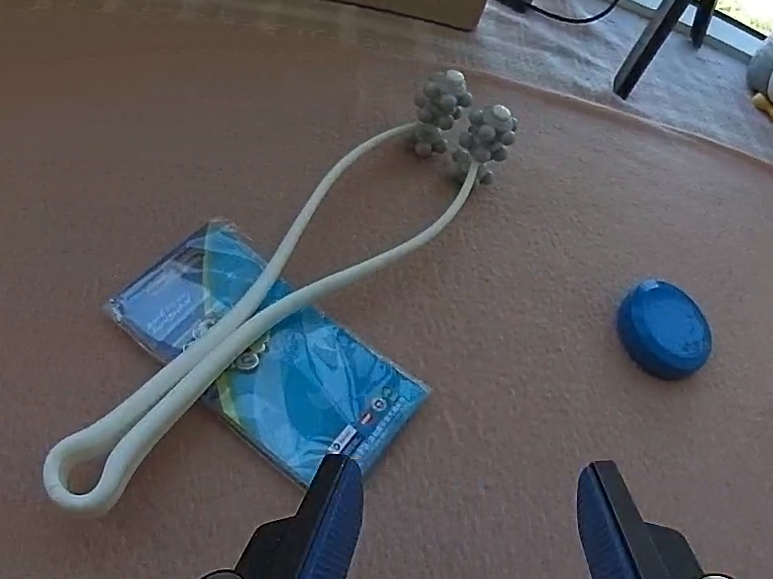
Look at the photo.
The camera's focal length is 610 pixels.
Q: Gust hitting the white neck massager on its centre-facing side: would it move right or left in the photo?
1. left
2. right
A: 1.
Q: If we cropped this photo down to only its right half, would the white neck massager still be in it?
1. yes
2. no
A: 2.
